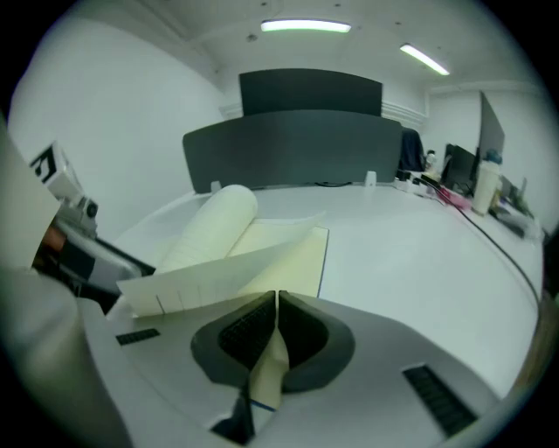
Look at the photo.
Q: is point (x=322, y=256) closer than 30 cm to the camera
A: Yes.
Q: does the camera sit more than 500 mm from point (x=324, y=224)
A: No.
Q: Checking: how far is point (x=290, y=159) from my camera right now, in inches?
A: 16.3 in.
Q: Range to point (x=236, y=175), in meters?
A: 0.449 m.
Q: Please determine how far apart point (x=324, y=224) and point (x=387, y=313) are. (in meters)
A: 0.166 m.
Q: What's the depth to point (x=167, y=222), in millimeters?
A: 322 mm.
